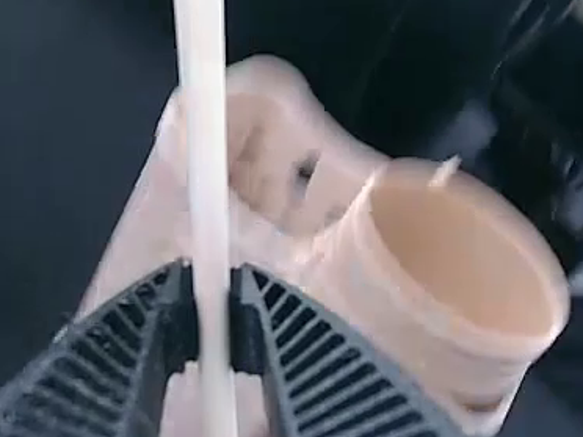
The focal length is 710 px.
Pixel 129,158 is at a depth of 45 cm.
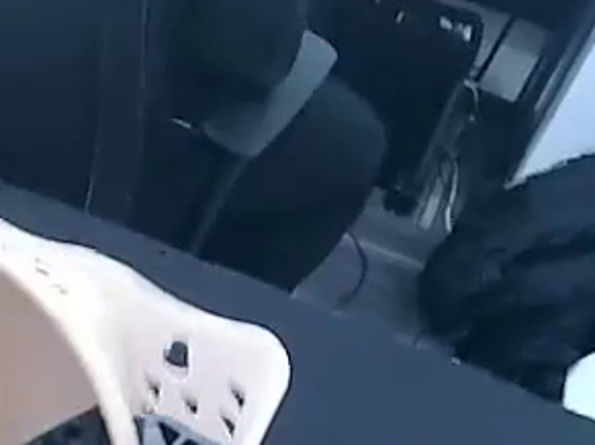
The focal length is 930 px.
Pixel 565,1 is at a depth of 162 cm.
